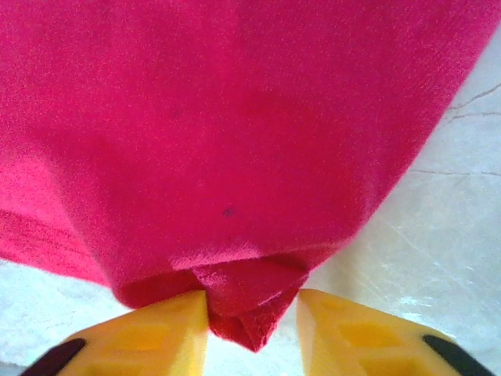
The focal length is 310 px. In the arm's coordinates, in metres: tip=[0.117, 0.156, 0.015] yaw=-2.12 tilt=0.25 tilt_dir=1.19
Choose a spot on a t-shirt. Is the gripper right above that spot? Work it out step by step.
T-shirt: pixel (235, 117)
Spot straight below the gripper: (251, 305)
Gap right in the image ≈ -0.004 m
Gap up in the image ≈ 0.056 m
Image right, in the arm's axes = (cos(yaw), sin(yaw)) = (cos(-2.12), sin(-2.12)) = (-0.522, -0.853)
Image up, in the arm's axes = (-sin(yaw), cos(yaw)) = (0.853, -0.522)
Move = gap right × image right + gap up × image up = -0.004 × (-0.522, -0.853) + 0.056 × (0.853, -0.522) = (0.050, -0.026) m
New position = tip + move = (0.117, 0.156) + (0.050, -0.026) = (0.167, 0.130) m
Length of the move = √(0.050² + (-0.026)²) = 0.056 m
Lined up (within 0.02 m)? 0.056 ≥ 0.02, so no
